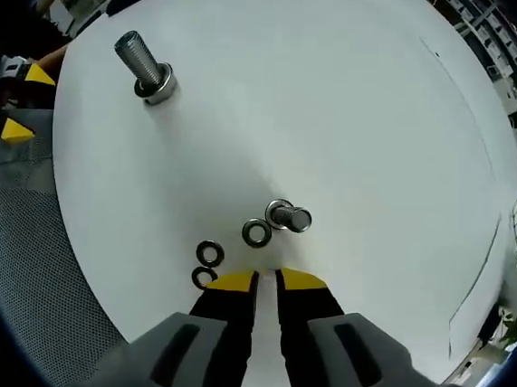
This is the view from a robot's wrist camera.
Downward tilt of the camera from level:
86°
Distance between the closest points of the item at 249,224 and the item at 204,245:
1.6cm
